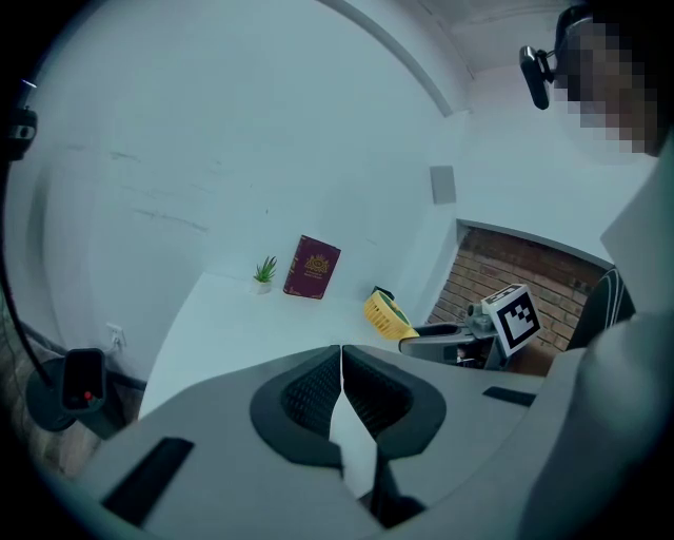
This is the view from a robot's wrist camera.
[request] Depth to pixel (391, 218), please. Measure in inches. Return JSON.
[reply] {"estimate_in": 28.4}
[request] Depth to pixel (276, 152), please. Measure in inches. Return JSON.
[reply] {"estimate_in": 16.3}
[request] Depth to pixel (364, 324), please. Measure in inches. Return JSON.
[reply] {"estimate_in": 23.0}
